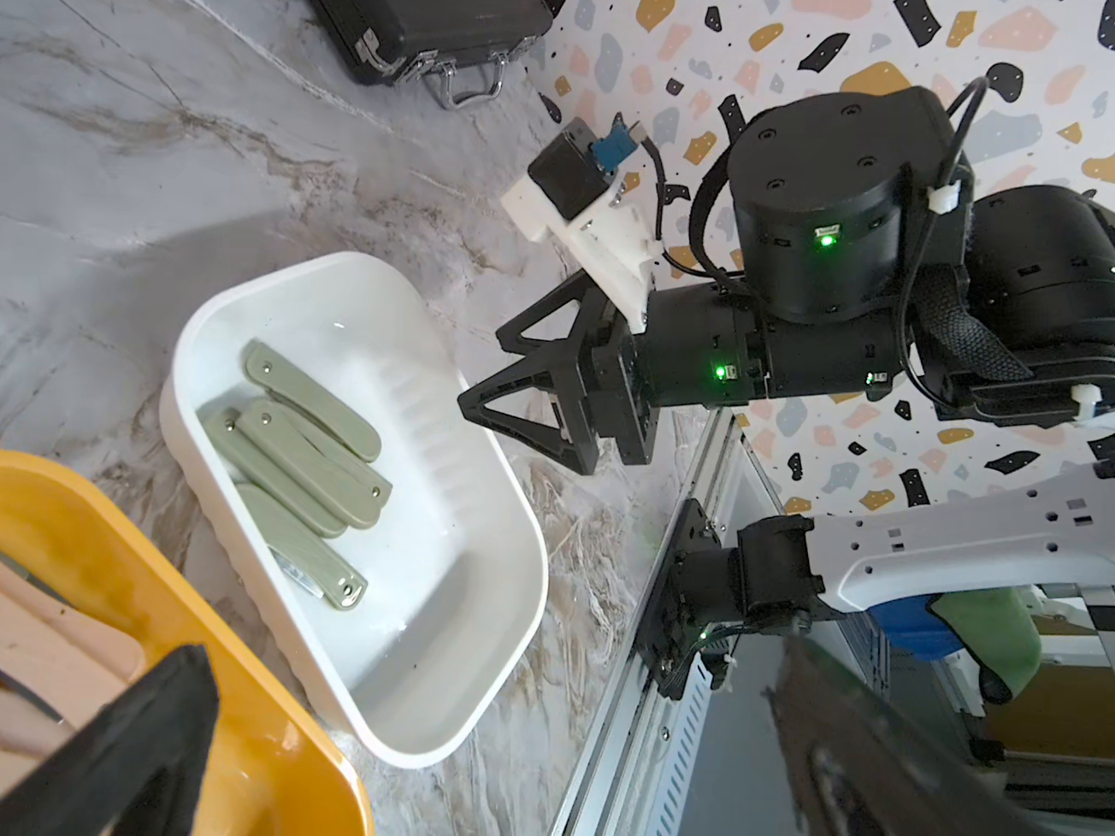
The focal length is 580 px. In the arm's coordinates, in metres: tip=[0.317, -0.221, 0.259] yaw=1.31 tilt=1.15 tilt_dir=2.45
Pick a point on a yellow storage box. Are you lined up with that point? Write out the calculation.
Yellow storage box: at (233, 663)
Going straight down, the gripper lands at: (110, 685)
Offset right in the picture: about 0.028 m
Offset up in the picture: about 0.007 m
Picture right, in the arm's axes = (cos(yaw), sin(yaw)) = (cos(1.31), sin(1.31)) = (0.258, 0.966)
Picture up, in the arm's axes = (-sin(yaw), cos(yaw)) = (-0.966, 0.258)
Move = offset right * picture right + offset up * picture up = 0.028 * (0.258, 0.966) + 0.007 * (-0.966, 0.258) = (0.000, 0.029) m
Target = tip + move = (0.317, -0.221) + (0.000, 0.029) = (0.317, -0.192) m
Length of the move = sqrt(0.000^2 + 0.029^2) = 0.029 m
Lined up (within 0.02 m)? 0.029 >= 0.02, so no
